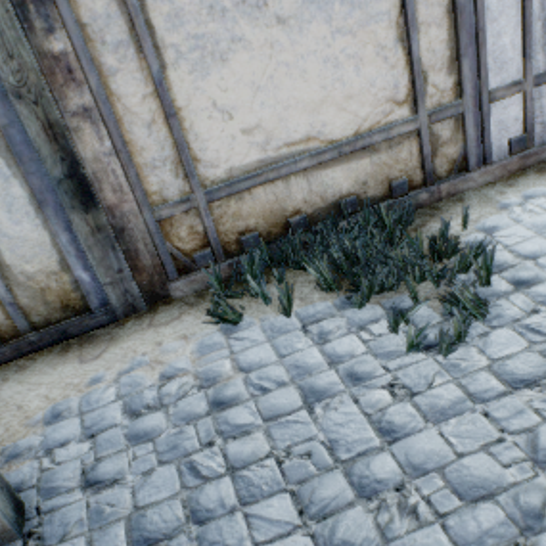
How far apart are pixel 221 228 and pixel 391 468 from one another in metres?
2.49

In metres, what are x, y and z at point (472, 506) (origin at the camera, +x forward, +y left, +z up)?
(2.44, -0.84, -0.99)

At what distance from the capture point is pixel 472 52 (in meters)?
4.68

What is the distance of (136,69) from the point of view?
414 cm

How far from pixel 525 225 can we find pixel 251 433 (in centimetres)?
255

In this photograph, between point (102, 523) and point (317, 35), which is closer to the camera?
point (102, 523)

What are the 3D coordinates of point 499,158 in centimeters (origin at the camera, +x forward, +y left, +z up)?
(513, -186, 90)

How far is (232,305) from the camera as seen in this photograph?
4456 mm

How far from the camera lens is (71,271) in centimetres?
445

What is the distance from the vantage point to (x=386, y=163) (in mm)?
4865

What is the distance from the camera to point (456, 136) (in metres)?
4.95

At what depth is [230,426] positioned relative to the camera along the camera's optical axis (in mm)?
3293

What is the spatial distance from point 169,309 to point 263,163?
1275 mm

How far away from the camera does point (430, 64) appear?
15.3ft

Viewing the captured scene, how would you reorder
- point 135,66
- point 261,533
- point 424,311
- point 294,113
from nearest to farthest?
point 261,533
point 424,311
point 135,66
point 294,113

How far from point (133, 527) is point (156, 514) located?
0.12 metres

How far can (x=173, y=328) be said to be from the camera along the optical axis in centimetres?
439

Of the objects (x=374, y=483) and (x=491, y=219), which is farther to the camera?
(x=491, y=219)

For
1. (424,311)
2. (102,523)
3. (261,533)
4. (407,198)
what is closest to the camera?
(261,533)

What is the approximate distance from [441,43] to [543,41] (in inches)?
34.0

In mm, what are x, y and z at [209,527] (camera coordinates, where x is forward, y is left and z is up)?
(2704, 288, -1185)

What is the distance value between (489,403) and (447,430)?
0.27 m

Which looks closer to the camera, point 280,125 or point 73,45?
point 73,45
